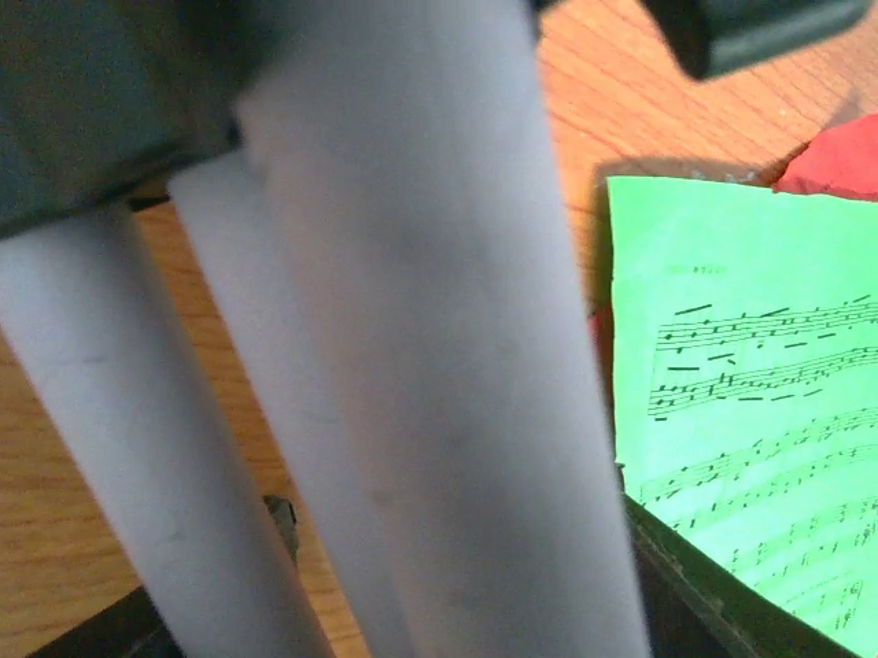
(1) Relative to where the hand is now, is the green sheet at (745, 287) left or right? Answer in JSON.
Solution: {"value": "right"}
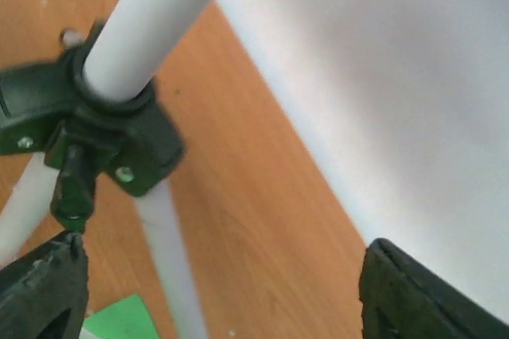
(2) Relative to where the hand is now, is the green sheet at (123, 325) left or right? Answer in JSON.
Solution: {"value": "left"}
